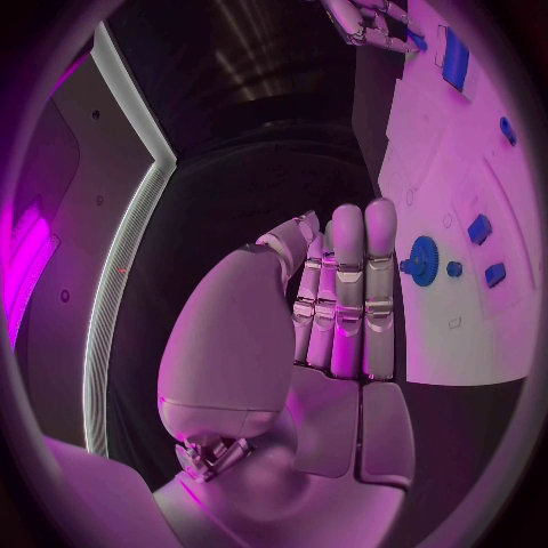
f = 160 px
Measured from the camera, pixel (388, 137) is 0.24 meters away.
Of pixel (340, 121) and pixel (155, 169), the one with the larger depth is pixel (155, 169).
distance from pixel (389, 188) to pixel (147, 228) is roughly 1.64 meters
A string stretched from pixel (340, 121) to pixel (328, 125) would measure 0.11 meters.
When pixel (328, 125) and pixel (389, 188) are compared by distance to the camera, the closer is pixel (389, 188).
